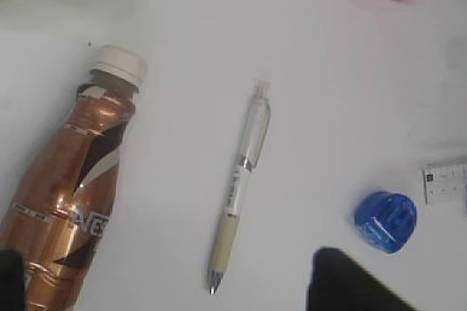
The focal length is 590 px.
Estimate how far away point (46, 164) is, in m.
0.340
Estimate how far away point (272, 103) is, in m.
0.416
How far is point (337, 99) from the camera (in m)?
0.428
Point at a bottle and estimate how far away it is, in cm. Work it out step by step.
Position in the image: (57, 216)
Endpoints: (31, 167), (112, 200)
Span in the image = √((112 − 31)² + (200 − 167)²) = 87 px
Real span ≈ 5.1 cm
Depth = focal length × real span / span in the image = 590 × 5.1 / 87 = 34.6 cm
